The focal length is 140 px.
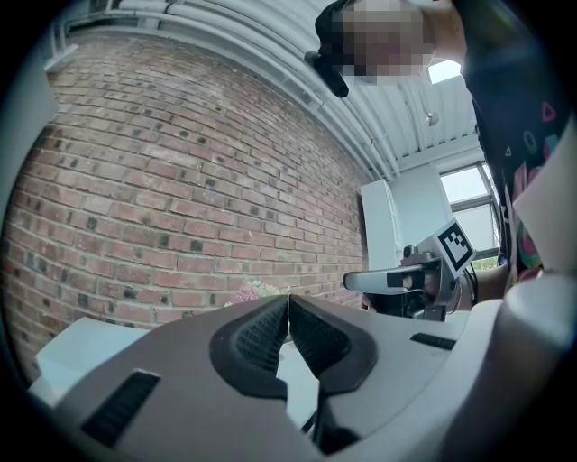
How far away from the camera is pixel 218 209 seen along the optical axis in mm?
477

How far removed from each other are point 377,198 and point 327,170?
0.617 metres

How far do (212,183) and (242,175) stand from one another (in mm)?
142

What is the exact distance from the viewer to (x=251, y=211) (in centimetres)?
57.0

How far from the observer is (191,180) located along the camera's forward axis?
0.423m

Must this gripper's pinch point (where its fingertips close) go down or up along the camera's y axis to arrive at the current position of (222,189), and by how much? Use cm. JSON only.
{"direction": "up", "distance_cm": 21.4}

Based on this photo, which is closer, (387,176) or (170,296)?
(170,296)

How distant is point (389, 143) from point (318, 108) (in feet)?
5.166

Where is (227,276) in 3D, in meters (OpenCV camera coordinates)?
(-0.227, 0.173, 0.458)

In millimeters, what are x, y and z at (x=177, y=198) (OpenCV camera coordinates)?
(-385, -104, 383)

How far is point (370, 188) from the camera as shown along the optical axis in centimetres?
132.1

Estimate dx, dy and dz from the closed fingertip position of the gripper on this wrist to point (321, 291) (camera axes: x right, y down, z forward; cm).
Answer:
(18.3, 32.8, 66.8)

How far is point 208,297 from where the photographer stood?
400mm

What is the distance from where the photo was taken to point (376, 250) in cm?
116.8

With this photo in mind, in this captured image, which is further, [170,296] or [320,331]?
[170,296]

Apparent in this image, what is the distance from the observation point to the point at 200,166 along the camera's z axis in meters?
0.448

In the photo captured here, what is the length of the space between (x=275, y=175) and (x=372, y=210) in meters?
1.085

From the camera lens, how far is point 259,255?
0.559m

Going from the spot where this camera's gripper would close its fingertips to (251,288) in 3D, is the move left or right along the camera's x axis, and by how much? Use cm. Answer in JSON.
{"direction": "left", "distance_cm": 10.4}

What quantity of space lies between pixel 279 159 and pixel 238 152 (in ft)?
0.835

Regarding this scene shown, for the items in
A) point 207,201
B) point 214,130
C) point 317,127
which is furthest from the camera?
point 317,127

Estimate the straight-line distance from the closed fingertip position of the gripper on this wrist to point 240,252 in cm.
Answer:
44.6

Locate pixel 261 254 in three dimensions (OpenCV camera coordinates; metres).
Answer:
(-0.119, 0.109, 0.567)

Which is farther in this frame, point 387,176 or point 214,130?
point 387,176

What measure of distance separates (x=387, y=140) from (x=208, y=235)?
2789mm

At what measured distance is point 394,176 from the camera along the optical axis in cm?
209.3

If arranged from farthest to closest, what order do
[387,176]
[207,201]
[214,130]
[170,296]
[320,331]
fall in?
[387,176] > [214,130] > [207,201] > [170,296] > [320,331]
